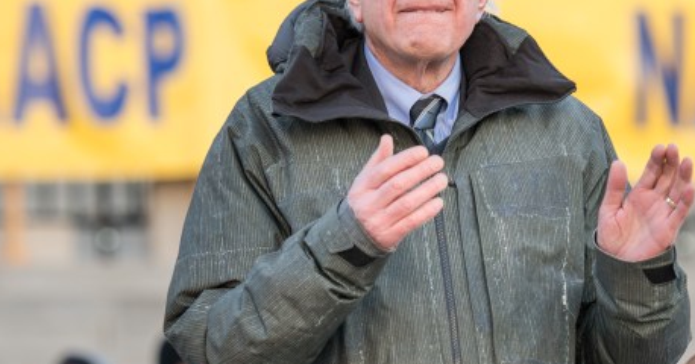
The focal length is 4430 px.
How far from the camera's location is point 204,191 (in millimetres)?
8236

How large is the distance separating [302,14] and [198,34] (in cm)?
1395

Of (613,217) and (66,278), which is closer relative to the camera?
(613,217)

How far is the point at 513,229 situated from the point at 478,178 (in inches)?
4.8

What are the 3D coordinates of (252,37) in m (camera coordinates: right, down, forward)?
(-0.48, -0.74, 22.57)

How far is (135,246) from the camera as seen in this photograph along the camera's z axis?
25.3 meters

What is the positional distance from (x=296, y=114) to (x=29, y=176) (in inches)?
572

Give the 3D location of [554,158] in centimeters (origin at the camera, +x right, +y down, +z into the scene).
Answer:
(39, -4, 828)

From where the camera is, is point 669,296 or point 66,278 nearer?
point 669,296

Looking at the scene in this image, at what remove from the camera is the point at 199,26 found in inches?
885

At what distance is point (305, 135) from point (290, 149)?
5 cm

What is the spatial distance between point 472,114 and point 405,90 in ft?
0.67

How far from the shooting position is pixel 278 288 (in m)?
7.64

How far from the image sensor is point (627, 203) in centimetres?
790

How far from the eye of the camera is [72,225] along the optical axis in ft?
82.3

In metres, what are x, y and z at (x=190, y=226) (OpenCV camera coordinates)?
(-0.29, 0.08, 8.24)

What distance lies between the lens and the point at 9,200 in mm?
24364

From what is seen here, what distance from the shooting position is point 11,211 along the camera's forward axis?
24.3 meters

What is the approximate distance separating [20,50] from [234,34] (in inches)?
43.3

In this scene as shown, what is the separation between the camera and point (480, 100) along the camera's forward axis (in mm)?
8207
